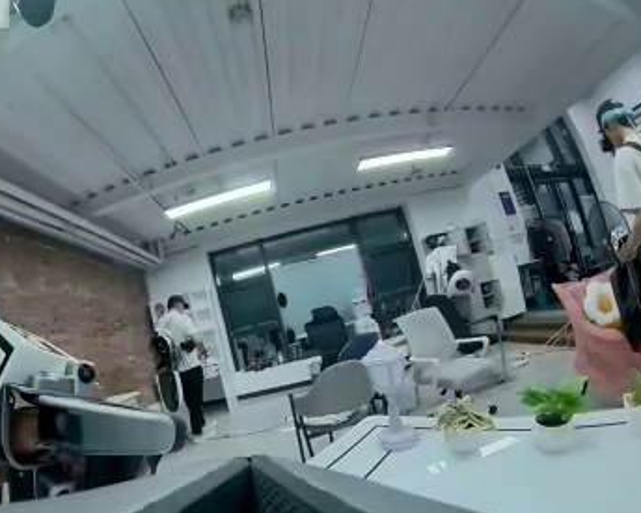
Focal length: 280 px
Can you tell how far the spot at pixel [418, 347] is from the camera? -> about 85.7 inches
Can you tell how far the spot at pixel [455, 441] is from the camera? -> about 14.7 inches
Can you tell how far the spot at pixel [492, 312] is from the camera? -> about 174.3 inches
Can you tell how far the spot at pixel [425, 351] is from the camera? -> about 85.6 inches
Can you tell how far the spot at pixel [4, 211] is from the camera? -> about 56.8 inches
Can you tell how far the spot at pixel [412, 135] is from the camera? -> about 145.3 inches
